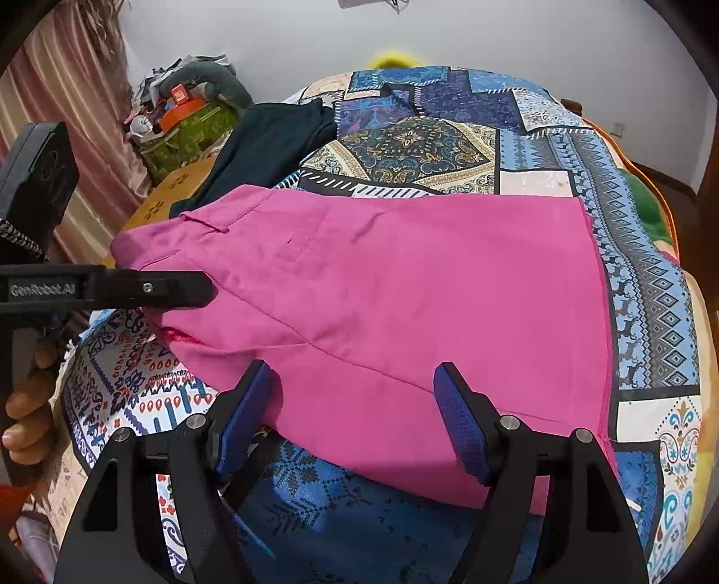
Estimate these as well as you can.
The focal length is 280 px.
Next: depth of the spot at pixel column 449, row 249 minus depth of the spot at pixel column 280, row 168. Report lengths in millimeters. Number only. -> -134
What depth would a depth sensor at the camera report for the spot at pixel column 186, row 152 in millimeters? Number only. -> 1218
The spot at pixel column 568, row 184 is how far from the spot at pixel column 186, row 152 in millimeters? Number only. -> 1690
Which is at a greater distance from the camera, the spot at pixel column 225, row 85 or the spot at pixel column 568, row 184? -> spot at pixel column 225, row 85
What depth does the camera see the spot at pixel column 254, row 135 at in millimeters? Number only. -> 427
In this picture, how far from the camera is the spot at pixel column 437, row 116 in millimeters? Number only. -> 424
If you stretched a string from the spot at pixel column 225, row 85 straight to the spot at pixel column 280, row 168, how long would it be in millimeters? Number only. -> 1478
